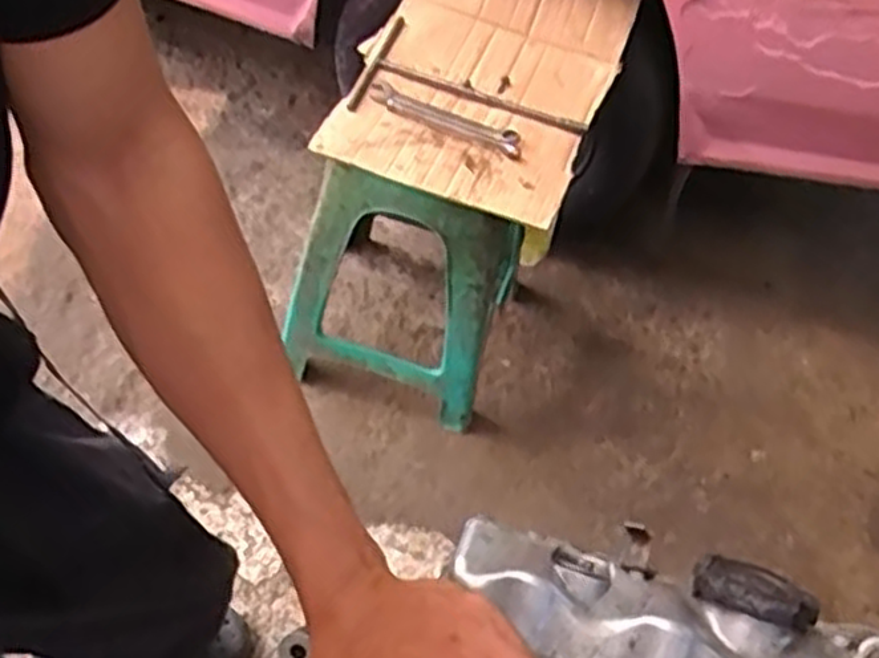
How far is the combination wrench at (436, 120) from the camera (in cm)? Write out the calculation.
Edges: (372, 89), (519, 147)
True size across the view ≈ 20.5 cm
Size in pixels = √((519 − 372)² + (147 − 89)²) = 158 px
Focal length ≈ 900 px
Depth = focal length × true size ÷ size in pixels = 900 × 20.5 ÷ 158 = 116.8 cm
